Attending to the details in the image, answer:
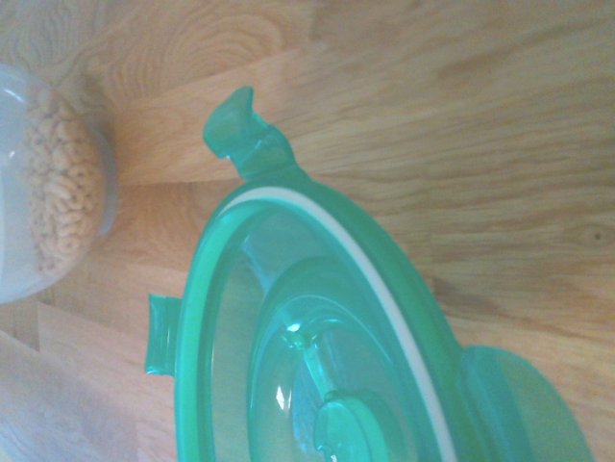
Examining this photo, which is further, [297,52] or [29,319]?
[29,319]

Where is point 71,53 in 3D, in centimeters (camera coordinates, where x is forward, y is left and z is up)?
(43.5, 17.6, 12.7)

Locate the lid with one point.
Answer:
(327, 326)

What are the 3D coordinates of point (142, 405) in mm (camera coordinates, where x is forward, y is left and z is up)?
(390, 111, -120)

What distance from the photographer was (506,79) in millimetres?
172

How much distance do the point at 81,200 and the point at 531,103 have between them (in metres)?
0.270

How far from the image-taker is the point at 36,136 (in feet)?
1.156

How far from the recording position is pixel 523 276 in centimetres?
17.7

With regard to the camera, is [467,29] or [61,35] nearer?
[467,29]

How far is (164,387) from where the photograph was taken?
0.364m

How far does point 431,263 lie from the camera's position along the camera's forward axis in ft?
0.663

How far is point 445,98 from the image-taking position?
0.622 feet

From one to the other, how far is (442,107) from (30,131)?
0.269 m

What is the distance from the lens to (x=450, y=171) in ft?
0.628

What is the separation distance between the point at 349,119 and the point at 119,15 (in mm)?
218

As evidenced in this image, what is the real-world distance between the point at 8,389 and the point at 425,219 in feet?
1.969

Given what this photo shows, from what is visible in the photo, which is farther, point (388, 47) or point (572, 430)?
point (388, 47)

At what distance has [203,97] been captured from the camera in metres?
0.301
